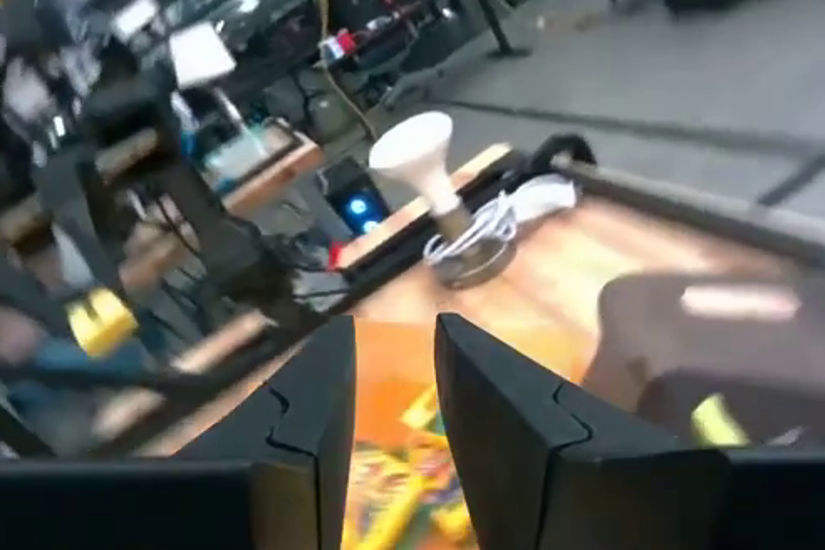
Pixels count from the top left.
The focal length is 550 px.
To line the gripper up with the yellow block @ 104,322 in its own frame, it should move 4.7 inches to the left and 2.3 inches down.
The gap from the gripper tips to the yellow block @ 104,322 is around 6.9 inches.
